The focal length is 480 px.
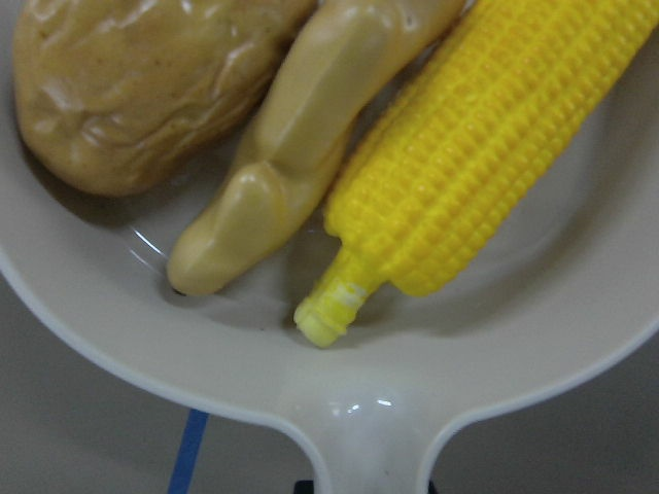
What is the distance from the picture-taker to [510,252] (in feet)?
0.597

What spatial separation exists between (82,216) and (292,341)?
3.17 inches

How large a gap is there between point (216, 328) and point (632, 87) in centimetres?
16.7

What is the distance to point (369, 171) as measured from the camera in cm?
14.8

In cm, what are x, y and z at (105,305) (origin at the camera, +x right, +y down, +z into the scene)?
(-6.5, 1.6, 13.8)

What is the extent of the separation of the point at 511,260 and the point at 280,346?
0.302 feet

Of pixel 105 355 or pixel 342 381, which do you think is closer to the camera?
pixel 105 355

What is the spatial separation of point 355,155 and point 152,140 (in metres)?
0.062

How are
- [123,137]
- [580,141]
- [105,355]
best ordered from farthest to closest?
1. [580,141]
2. [123,137]
3. [105,355]

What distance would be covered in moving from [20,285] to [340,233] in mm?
88

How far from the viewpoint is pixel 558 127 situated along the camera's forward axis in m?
0.146

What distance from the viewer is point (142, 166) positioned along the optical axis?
14.8 cm

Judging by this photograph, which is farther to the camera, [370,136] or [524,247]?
[524,247]

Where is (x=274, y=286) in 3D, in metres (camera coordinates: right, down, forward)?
(-0.021, 0.014, 0.179)

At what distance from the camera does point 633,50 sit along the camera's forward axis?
0.148 m

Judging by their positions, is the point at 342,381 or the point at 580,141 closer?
the point at 342,381

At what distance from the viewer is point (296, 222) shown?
0.502 ft

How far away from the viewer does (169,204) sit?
17.3 centimetres

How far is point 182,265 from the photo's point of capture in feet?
0.508

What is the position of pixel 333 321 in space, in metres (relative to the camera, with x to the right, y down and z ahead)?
(0.001, 0.023, 0.155)

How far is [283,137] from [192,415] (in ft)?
0.520

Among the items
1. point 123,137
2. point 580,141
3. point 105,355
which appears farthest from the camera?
point 580,141

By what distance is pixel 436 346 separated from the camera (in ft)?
0.518
